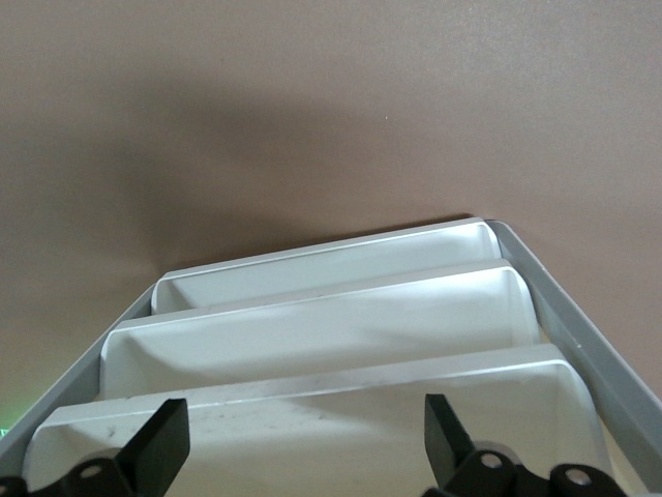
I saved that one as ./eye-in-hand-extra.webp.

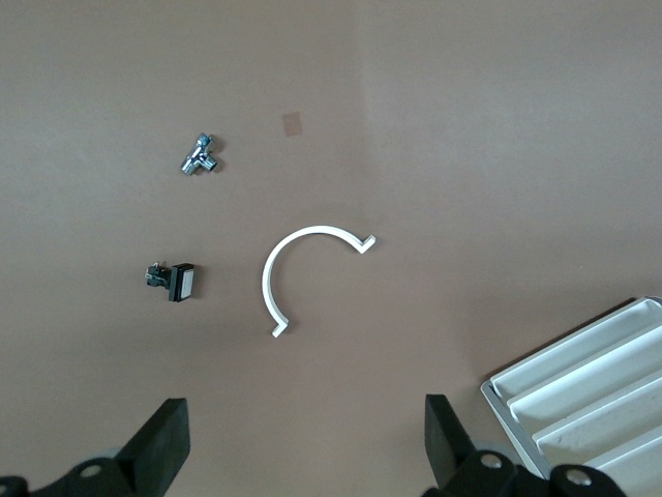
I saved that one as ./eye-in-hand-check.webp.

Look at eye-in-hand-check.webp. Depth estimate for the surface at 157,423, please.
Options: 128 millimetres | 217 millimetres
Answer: 128 millimetres
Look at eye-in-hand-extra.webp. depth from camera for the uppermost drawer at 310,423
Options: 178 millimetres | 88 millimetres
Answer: 178 millimetres
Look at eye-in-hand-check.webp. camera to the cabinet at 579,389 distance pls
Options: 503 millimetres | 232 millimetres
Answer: 503 millimetres
